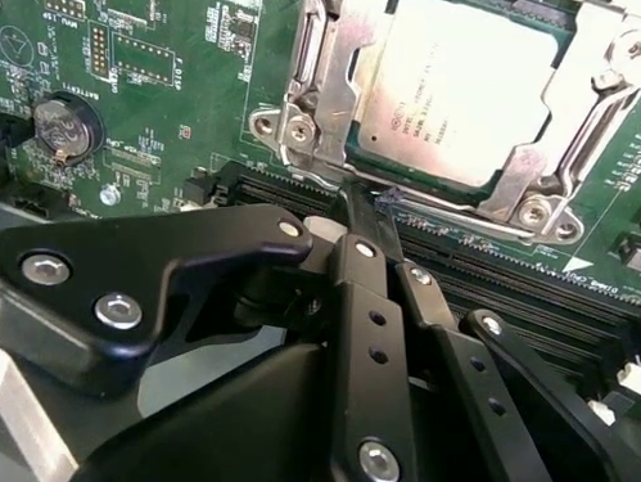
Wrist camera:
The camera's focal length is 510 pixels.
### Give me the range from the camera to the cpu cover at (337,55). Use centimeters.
Somewhere near 12.9 cm.

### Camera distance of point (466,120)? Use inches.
Around 5.1 in.

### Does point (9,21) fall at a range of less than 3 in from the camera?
no

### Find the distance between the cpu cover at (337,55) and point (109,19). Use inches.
Best guess: 2.8 in.

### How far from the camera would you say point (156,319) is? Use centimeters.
Around 7.3 cm.

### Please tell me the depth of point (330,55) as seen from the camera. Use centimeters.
Somewhere near 13.0 cm.

